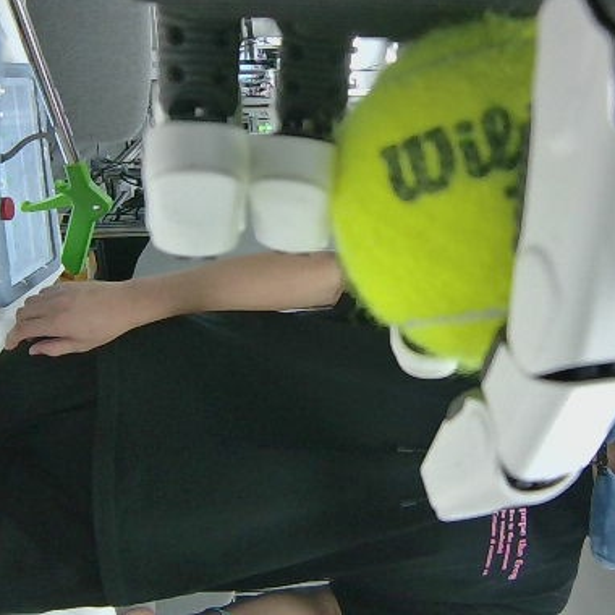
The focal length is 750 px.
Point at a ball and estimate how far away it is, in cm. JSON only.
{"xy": [429, 149], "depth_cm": 10.7}
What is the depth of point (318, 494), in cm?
94.0
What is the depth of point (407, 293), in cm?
11.8
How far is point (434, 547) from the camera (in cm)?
95.6
